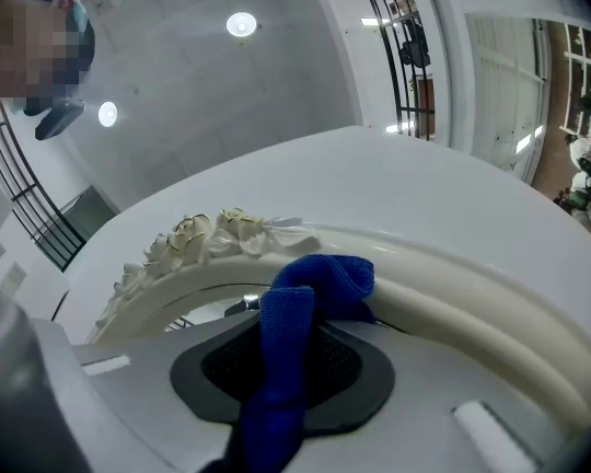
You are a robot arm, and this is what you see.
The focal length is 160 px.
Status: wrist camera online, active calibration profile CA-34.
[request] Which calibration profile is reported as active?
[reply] The active calibration profile is CA-34.
[request] Compare the depth of the spot at pixel [357, 116] and the carved flowers at [204, 238]. Which is farther?
[reply] spot at pixel [357, 116]
[request] Need the camera-distance difference: the spot at pixel [293, 225] minus the spot at pixel [430, 287]. (in cm)
[reply] 7.3
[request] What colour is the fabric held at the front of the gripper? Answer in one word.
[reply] Blue
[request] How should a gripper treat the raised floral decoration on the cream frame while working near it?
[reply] Move gently around it and avoid knocking or pressing hard on the raised petals.
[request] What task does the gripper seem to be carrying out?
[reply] It seems to be wiping the ornate cream frame with a cloth.
[request] Find the depth of the spot at pixel [299, 230]. (in cm)
[reply] 14.2
[request] For this image, determine the depth of the spot at pixel [397, 116]. (in cm)
[reply] 215.8
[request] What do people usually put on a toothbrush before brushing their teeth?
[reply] Toothpaste
